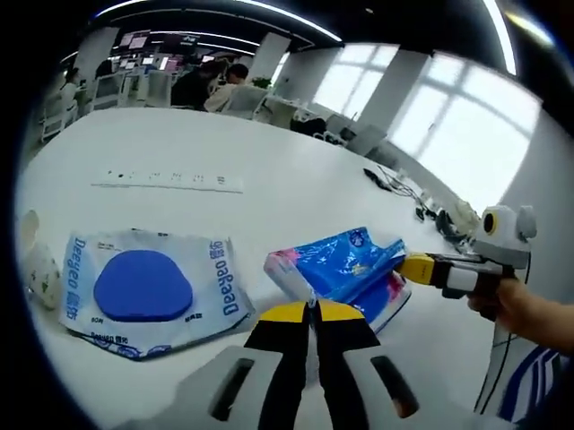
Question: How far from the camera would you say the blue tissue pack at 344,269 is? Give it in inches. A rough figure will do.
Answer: The depth is 6 in.

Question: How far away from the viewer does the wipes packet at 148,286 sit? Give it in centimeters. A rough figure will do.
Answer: I'd estimate 12 cm.

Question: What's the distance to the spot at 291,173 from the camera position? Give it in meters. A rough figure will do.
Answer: About 0.46 m.

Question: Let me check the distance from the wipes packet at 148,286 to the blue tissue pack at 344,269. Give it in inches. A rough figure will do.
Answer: Somewhere around 7 in.

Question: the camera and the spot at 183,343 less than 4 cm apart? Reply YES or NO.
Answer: NO

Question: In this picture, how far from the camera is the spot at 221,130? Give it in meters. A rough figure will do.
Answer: About 0.51 m from the camera.

